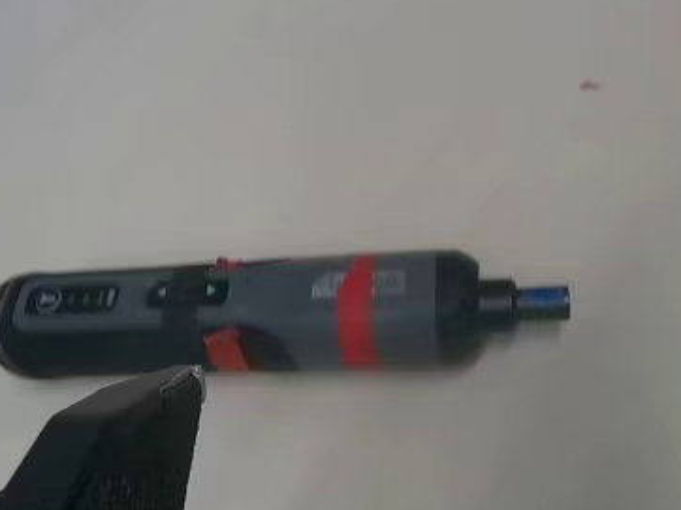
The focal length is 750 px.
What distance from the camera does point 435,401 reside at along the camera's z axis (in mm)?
209

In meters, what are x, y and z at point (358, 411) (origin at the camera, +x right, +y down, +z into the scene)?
(0.005, 0.045, 0.214)

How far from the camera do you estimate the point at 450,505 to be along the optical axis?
0.187 meters

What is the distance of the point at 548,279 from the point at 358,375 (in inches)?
2.51

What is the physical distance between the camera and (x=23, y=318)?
0.758 ft

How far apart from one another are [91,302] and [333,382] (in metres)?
0.075

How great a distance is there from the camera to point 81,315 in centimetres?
22.6

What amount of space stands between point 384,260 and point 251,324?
0.132 ft

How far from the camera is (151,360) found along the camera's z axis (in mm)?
220

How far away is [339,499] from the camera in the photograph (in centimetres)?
19.8

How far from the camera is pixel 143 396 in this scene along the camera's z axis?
0.085 metres

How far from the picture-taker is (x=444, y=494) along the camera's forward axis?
190 mm

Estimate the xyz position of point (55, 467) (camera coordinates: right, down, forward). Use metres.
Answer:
(-0.026, 0.019, 0.068)

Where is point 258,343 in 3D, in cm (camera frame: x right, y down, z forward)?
(-2.2, 2.4, 20.7)

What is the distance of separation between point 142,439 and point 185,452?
0.018m

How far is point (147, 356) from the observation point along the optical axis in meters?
0.220
